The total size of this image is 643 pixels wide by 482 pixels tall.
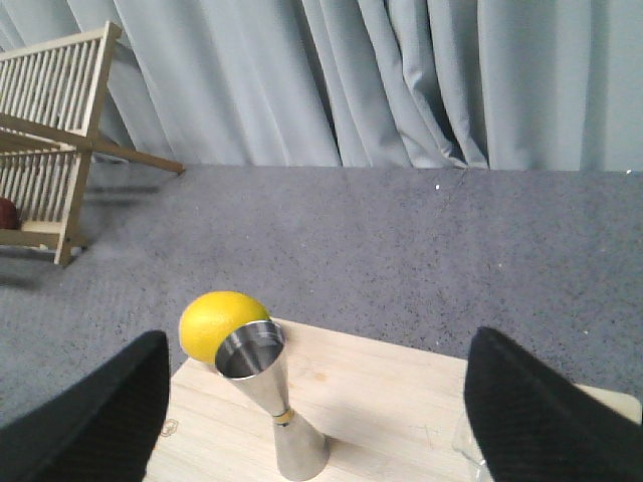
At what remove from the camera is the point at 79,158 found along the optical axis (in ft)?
2.515

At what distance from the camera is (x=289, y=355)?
1.475 ft

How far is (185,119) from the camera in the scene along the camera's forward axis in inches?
34.96

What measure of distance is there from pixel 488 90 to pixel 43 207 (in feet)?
2.340

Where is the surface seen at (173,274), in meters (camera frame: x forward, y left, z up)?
(0.654, 0.201, -0.058)

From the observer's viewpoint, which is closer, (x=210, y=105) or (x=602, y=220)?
(x=602, y=220)

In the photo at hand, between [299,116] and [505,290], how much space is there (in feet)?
1.397

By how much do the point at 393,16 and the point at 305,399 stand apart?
0.433 m

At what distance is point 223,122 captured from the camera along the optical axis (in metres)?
0.856

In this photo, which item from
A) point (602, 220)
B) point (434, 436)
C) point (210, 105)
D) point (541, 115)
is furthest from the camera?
point (210, 105)

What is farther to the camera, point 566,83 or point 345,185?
point 345,185

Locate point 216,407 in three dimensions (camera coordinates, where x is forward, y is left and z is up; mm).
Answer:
(424, 93, -151)

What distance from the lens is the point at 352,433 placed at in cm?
36.9

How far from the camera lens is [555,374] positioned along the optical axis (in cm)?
9.4

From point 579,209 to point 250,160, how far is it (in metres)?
0.549

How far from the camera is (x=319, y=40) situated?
653mm

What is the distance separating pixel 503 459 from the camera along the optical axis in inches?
3.81

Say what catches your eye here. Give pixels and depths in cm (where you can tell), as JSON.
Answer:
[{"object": "beaker", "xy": [464, 443]}, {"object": "wooden slatted rack", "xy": [50, 119]}, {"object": "jigger", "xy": [274, 401], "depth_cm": 31.0}]
